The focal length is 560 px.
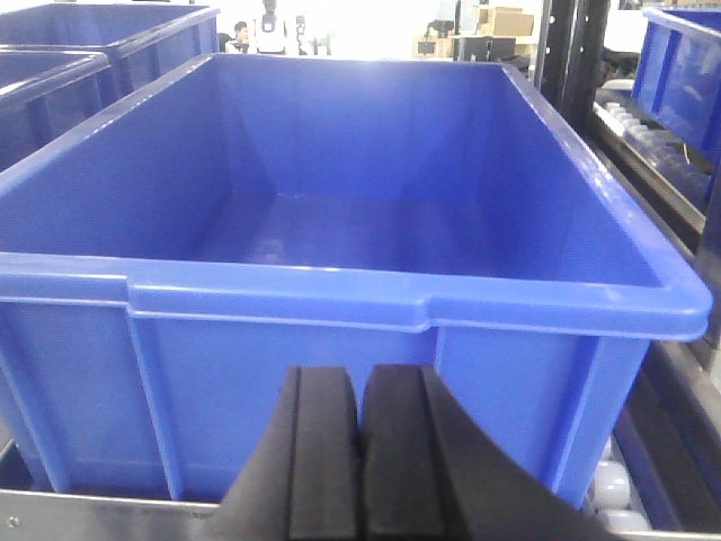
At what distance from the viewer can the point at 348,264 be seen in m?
0.563

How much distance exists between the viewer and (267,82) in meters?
0.644

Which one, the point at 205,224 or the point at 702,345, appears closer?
the point at 702,345

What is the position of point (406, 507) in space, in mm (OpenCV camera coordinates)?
(6, 33, 73)

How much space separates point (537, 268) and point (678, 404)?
0.140 metres

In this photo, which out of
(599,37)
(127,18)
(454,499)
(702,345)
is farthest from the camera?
(127,18)

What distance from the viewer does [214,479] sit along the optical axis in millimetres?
313

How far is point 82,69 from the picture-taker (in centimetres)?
59.9

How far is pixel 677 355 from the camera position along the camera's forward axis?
432 millimetres

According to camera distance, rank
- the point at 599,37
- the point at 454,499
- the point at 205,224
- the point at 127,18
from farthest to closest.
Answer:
the point at 127,18
the point at 599,37
the point at 205,224
the point at 454,499

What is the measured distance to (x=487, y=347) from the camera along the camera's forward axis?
0.252 meters

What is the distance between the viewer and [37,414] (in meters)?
0.292

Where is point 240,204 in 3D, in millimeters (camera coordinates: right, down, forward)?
(-144, -59, 673)

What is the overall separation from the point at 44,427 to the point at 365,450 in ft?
0.910

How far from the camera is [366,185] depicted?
27.21 inches

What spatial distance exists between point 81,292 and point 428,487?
8.14 inches

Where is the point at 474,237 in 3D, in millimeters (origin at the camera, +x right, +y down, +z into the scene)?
(126, -18, 610)

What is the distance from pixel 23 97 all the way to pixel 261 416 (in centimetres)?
40.0

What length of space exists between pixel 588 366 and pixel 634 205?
0.106 metres

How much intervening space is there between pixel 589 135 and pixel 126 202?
0.779 m

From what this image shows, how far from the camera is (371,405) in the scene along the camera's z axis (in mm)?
98

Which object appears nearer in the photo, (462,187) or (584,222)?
(584,222)

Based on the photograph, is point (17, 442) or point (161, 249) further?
point (161, 249)
